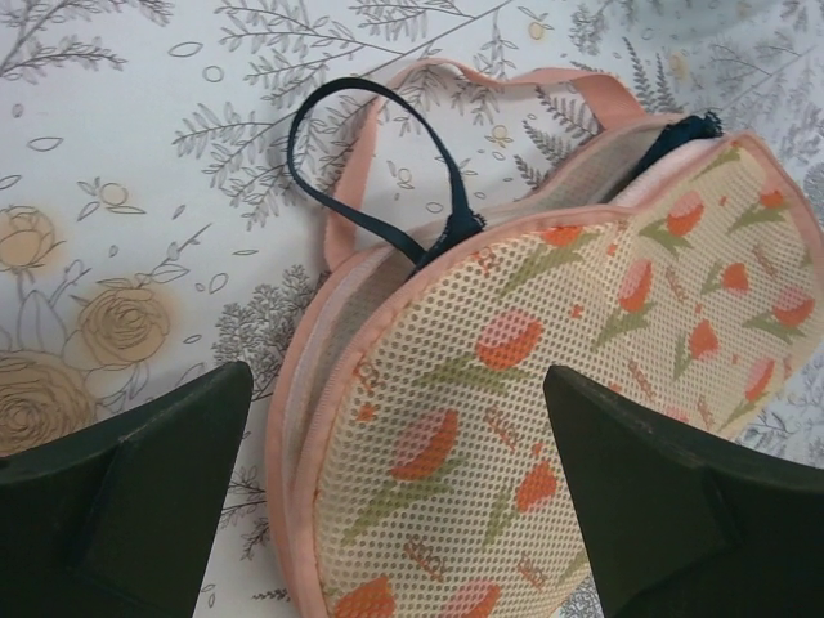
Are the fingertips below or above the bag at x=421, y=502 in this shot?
above
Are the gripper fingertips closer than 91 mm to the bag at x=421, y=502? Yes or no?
yes
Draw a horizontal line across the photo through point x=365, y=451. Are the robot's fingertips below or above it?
above
